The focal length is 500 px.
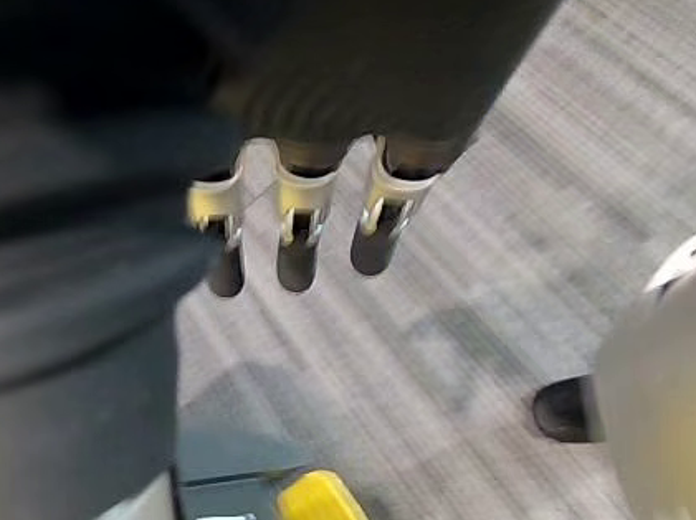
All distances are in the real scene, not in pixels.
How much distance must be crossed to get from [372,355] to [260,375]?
0.494 feet

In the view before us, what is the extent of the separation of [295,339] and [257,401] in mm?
96

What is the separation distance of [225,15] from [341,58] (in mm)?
20

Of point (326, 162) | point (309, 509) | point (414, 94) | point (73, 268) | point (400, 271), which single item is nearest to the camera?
point (73, 268)

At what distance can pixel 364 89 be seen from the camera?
3.01 inches

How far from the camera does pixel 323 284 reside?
650 mm

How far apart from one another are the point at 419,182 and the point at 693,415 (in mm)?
105

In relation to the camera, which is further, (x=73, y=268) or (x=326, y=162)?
(x=326, y=162)

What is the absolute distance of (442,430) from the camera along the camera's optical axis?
56.3 cm

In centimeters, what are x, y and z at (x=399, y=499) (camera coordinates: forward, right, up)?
(54.9, 5.7, -26.8)

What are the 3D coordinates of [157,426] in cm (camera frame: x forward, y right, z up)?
(6.1, -2.5, -2.2)

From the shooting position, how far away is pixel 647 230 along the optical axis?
1.896 feet

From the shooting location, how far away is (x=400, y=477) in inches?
21.87

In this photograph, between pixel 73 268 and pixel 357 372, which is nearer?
pixel 73 268

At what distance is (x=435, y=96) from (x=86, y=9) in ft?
0.176

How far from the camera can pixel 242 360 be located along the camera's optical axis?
0.649 meters

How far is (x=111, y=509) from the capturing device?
0.056 m

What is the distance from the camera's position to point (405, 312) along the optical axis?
0.613 meters

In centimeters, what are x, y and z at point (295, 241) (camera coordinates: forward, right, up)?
(16.3, -1.8, 0.6)

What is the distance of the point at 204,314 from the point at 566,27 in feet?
1.877

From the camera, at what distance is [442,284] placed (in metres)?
0.612

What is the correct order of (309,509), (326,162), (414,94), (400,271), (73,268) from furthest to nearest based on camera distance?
(400,271) > (309,509) > (326,162) > (414,94) > (73,268)

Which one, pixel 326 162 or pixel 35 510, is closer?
pixel 35 510
